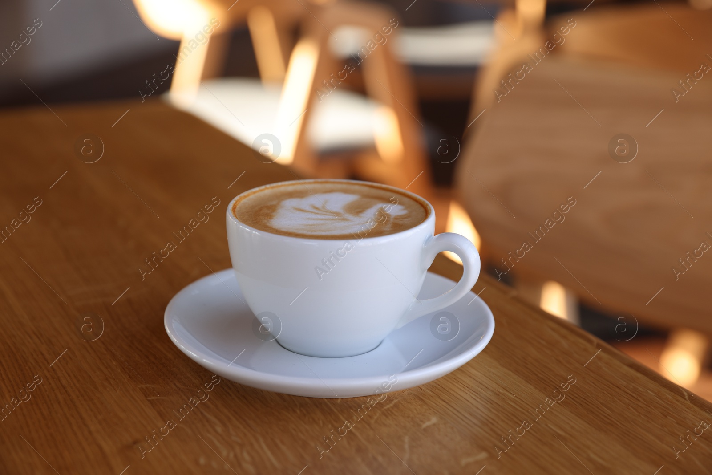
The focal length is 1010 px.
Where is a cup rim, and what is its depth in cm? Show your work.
Location: (341, 181)
Edge pixels: (227, 208), (434, 211)
Apparent span = √((434 − 227)² + (211 − 208)²) = 207 px
Actual span ≈ 9.7 cm
Depth = focal length × actual span ÷ apparent span = 1010 × 9.7 ÷ 207 = 47.3 cm
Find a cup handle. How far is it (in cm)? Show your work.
Location: (459, 287)
Edge pixels: (399, 327), (466, 238)
Apparent span = √((466 − 399)² + (327 − 238)²) = 111 px
Actual span ≈ 5.1 cm
Depth = focal length × actual span ÷ apparent span = 1010 × 5.1 ÷ 111 = 46.4 cm
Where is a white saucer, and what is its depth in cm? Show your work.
Location: (312, 377)
Edge pixels: (167, 331), (480, 351)
Apparent span = √((480 − 167)² + (351 − 331)²) = 314 px
Actual span ≈ 14.4 cm
Depth = focal length × actual span ÷ apparent span = 1010 × 14.4 ÷ 314 = 46.3 cm
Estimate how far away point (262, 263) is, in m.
0.45
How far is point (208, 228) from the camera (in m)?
0.62
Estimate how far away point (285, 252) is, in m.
0.44
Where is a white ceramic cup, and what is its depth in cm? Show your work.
Location: (347, 284)
Edge pixels: (240, 286), (479, 271)
Apparent span = √((479 − 240)² + (286 − 271)²) = 239 px
Actual span ≈ 10.7 cm
Depth = focal length × actual span ÷ apparent span = 1010 × 10.7 ÷ 239 = 45.2 cm
